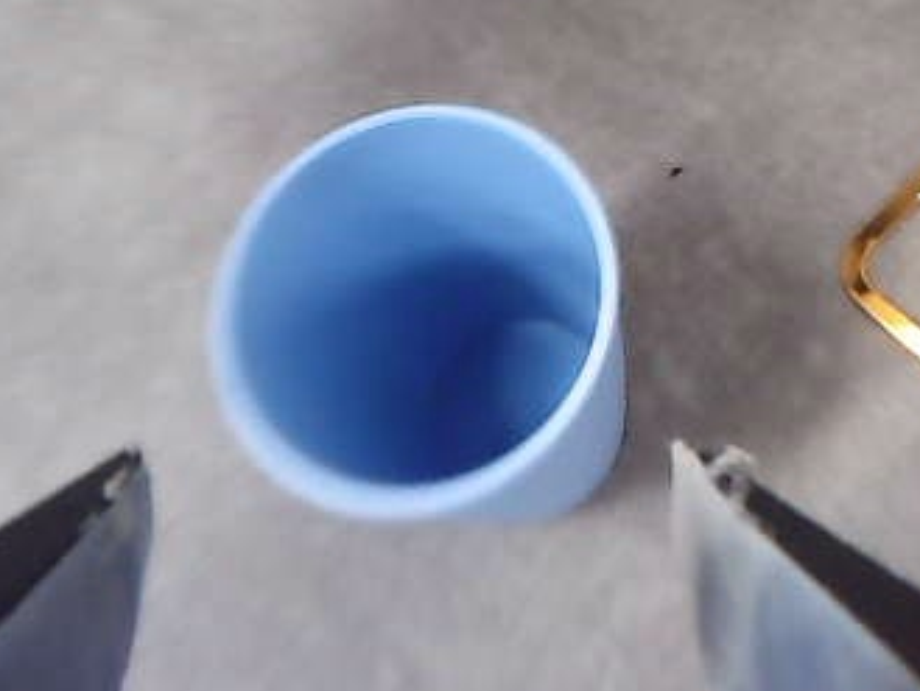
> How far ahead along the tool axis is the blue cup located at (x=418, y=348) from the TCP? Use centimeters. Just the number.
18.3
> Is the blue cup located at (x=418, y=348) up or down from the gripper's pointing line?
down
